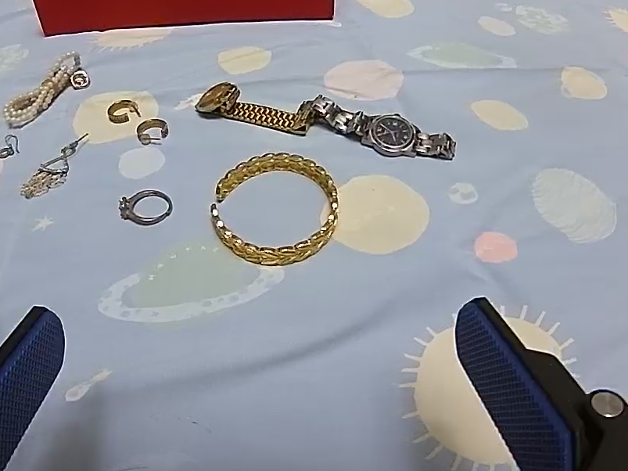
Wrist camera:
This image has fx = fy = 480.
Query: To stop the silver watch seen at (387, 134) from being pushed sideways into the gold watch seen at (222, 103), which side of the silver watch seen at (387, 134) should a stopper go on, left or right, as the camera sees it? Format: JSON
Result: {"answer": "left"}
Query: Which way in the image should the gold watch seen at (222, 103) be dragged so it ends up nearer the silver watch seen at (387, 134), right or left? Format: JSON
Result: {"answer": "right"}
